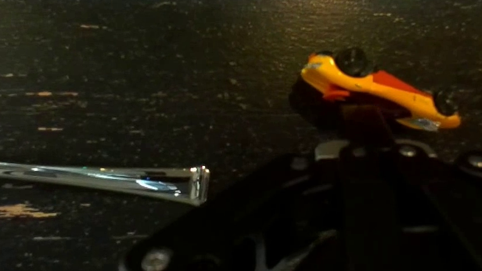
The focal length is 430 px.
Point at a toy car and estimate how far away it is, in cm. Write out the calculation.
Position in the image: (348, 80)
Edges: (307, 63), (457, 111)
Size in the image = sqrt((457 - 307)^2 + (111 - 63)^2) = 157 px
True size ≈ 6.8 cm
Depth = focal length * true size / size in the image = 430 * 6.8 / 157 = 18.6 cm
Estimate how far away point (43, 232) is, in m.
0.182
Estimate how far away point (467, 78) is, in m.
0.214
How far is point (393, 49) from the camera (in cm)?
21.3
